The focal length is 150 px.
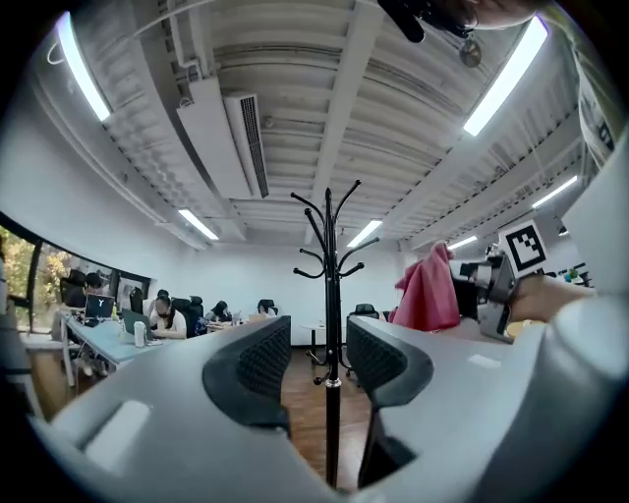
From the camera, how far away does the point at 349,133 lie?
1395 mm

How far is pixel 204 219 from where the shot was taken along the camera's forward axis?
9.375ft

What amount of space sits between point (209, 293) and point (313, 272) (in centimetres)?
260.3

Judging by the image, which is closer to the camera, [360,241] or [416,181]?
[416,181]

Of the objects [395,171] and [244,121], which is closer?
[244,121]

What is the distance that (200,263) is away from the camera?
128.38 inches

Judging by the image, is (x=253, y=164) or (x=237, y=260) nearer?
(x=253, y=164)

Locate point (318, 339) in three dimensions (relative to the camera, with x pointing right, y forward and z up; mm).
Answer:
(65, 3020, -2072)

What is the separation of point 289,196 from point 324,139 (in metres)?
1.341

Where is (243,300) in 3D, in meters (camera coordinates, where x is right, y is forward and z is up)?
(-1.696, 3.145, -1.228)

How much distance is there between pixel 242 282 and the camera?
3.273m

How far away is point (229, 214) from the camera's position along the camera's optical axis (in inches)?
100.05

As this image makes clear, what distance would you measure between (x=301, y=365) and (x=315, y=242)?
278.5cm

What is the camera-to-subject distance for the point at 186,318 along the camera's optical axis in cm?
159.2

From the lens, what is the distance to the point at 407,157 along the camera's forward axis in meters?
1.608

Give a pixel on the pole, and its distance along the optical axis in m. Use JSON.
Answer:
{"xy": [333, 377], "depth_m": 0.391}

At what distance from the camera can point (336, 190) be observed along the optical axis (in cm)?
233.9

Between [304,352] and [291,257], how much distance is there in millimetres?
2214
